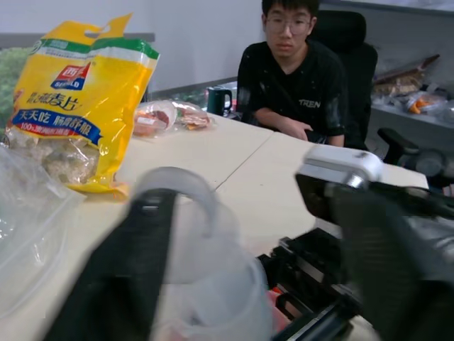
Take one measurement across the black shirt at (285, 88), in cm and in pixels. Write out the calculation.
Real span ~ 39.3 cm
Edges: (238, 88), (346, 88)
Apparent span = 346 - 238 = 108 px
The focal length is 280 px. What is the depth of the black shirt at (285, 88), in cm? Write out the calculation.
Depth = focal length * real span / apparent span = 280 * 39.3 / 108 = 101.9 cm
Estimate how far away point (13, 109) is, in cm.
41.8
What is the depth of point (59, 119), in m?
0.411
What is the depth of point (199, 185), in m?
0.112
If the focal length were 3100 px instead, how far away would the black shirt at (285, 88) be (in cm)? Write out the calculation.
Depth = focal length * real span / apparent span = 3100 * 39.3 / 108 = 1128.1 cm
